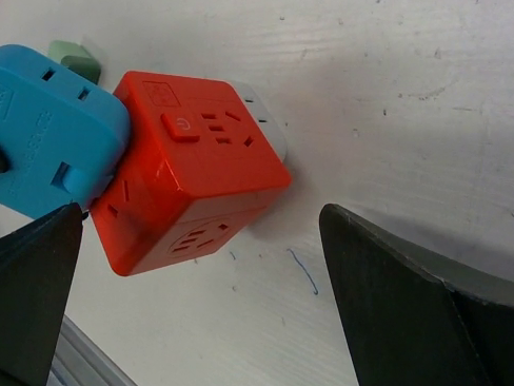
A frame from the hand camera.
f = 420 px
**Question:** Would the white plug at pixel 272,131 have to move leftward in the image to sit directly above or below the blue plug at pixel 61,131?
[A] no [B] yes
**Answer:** B

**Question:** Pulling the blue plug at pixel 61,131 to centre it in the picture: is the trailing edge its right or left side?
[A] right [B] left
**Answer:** B

